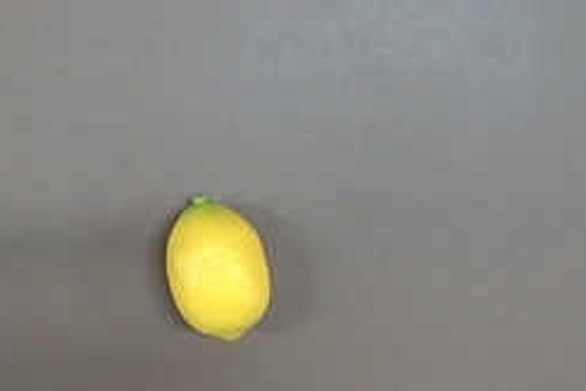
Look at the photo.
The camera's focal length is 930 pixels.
teleop here, will the lemon fit between the pads at 2 inches open? Yes or no?
No
How far is the lemon from me, looking through this camera? Report lengths in inches.
22.1 inches
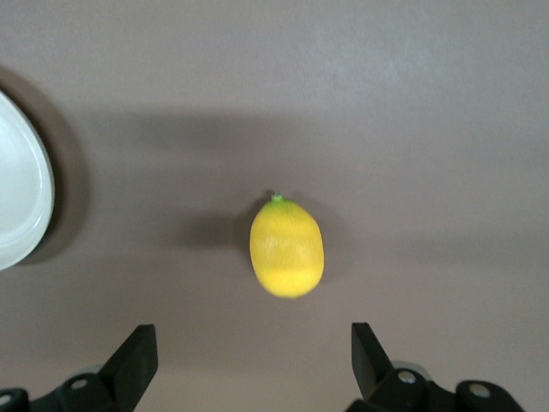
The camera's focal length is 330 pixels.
How far is the lemon from me, looking through this camera? Report lengths in inches.
10.3 inches
